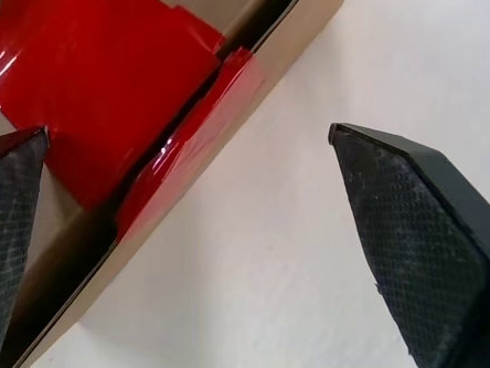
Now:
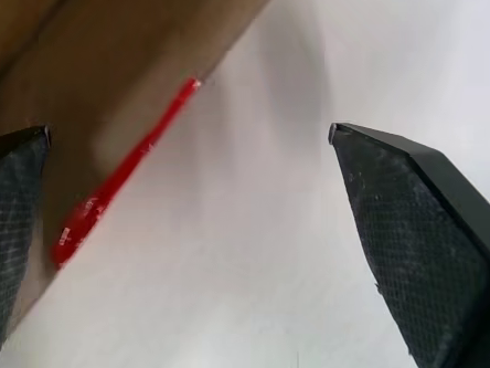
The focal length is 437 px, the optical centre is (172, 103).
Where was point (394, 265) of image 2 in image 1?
on the gripper
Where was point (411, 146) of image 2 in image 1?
on the gripper
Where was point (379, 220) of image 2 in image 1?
on the gripper
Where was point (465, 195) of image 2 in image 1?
on the gripper
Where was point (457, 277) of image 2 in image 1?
on the gripper
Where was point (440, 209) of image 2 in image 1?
on the gripper
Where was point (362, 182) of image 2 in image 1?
on the gripper
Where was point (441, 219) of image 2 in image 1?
on the gripper
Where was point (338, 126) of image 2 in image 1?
on the gripper
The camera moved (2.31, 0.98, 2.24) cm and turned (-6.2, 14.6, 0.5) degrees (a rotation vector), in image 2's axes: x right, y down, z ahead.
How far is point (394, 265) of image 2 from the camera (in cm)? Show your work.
Same point in image 1: it moves with the camera, so can't triangulate
Depth by eye: about 7.7 cm
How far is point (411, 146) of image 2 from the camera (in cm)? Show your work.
Same point in image 1: it moves with the camera, so can't triangulate
Depth by eye: about 7.8 cm
